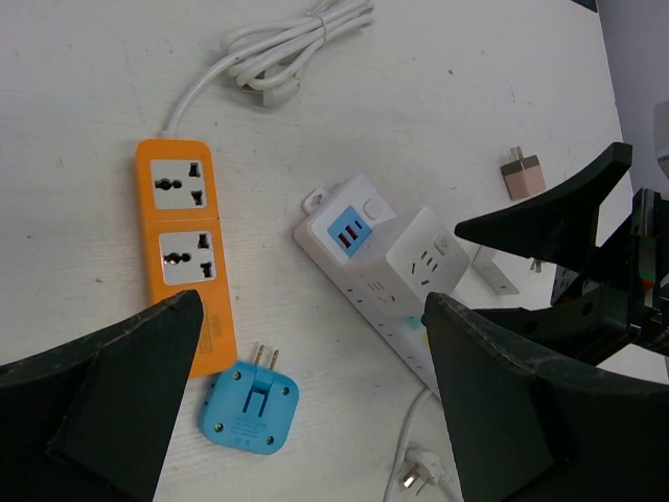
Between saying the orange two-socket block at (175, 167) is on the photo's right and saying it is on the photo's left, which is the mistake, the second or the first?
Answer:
The first.
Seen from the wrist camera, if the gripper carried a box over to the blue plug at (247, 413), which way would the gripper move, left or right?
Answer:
Left.
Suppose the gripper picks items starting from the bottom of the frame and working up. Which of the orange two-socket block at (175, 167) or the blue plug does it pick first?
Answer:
The blue plug.
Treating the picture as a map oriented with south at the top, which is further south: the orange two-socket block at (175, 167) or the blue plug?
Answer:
The orange two-socket block.
